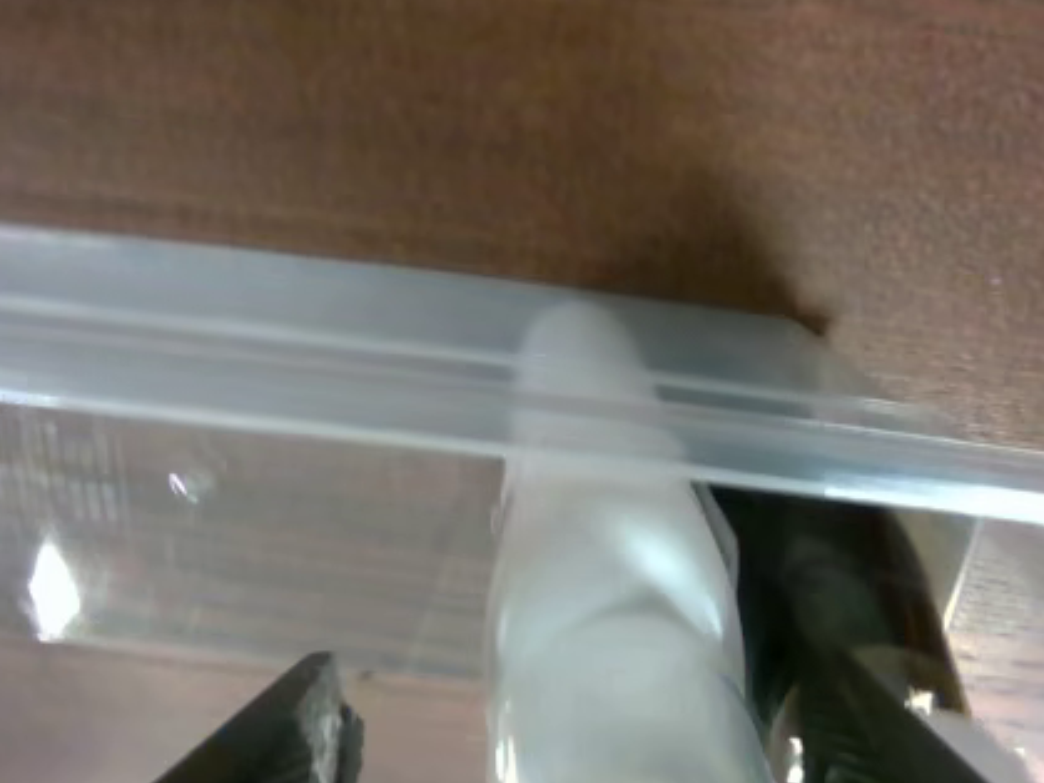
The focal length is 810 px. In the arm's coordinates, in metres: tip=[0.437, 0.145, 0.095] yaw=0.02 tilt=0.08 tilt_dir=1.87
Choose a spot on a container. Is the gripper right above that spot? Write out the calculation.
Container: at (128, 452)
Going straight down, the gripper lands at: (536, 698)
Offset right in the image ≈ -0.104 m
Offset up in the image ≈ -0.016 m, ignoring height (the point only appears above the landing spot because of the viewpoint)
Image right, in the arm's axes = (cos(yaw), sin(yaw)) = (cos(0.02), sin(0.02)) = (1.000, 0.020)
Image up, in the arm's axes = (-sin(yaw), cos(yaw)) = (-0.020, 1.000)
Move = offset right × image right + offset up × image up = -0.104 × (1.000, 0.020) + (-0.016) × (-0.020, 1.000) = (-0.104, -0.018) m
Goal = tip + move = (0.437, 0.145) + (-0.104, -0.018) = (0.333, 0.127) m
Distance to move = √((-0.104)² + (-0.018)²) = 0.106 m
Lined up (within 0.02 m)? 0.106 ≥ 0.02, so no
